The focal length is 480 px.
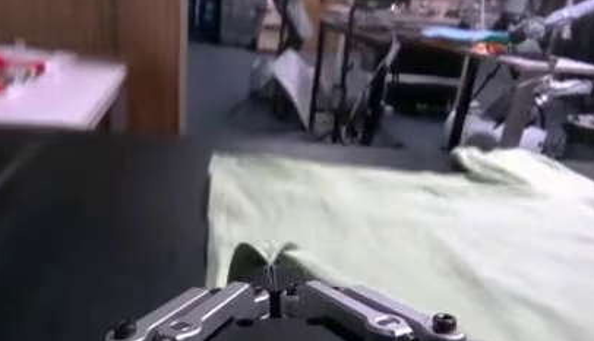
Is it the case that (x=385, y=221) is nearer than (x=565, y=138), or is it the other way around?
(x=385, y=221)

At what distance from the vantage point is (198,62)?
4977mm

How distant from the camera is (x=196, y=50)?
5.57m

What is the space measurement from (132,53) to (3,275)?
1.01 metres

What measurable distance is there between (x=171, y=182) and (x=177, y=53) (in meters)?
0.58

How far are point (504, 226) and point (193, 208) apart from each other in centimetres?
31.5

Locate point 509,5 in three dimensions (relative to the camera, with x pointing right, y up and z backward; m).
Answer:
(1.183, 0.926, -2.780)

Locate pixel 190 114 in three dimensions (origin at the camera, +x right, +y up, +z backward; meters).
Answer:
(-0.751, 0.390, -3.318)

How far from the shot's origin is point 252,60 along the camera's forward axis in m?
5.36

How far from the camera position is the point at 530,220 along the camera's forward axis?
52.9 centimetres

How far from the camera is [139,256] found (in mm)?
380

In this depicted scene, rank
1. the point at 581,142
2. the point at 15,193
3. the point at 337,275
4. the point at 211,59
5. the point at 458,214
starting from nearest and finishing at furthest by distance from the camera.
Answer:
the point at 337,275, the point at 15,193, the point at 458,214, the point at 581,142, the point at 211,59

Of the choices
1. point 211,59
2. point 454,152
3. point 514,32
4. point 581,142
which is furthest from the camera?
point 211,59

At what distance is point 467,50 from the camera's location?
1.87 meters

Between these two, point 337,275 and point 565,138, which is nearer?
point 337,275

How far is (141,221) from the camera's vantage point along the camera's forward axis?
0.43m

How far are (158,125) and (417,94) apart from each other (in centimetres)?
335.7

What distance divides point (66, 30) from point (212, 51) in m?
4.42

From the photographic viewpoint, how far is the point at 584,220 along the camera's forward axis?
542 millimetres

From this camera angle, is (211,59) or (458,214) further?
(211,59)

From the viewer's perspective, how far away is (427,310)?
363mm

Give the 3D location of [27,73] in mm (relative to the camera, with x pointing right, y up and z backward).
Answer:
(-474, 169, -795)

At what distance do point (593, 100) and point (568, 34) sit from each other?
1212 millimetres
